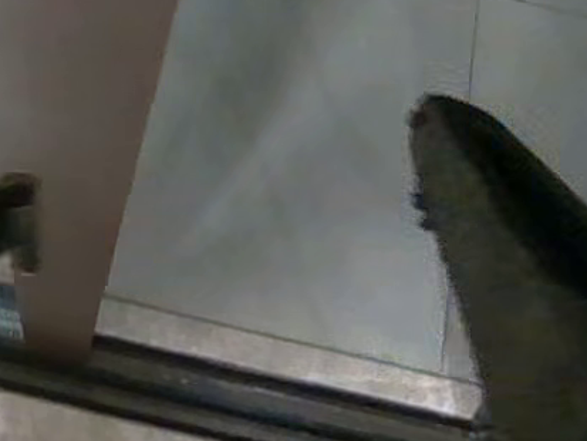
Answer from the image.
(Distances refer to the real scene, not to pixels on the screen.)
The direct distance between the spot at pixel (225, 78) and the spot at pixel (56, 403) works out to 0.49 m.
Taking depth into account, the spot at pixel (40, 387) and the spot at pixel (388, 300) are 0.47 m apart.
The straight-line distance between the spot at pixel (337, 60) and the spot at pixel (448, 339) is 0.40 m.
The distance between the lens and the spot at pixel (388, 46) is 1.31 m.
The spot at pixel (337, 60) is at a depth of 1.30 m.
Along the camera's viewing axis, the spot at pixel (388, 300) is 1.27 m out.
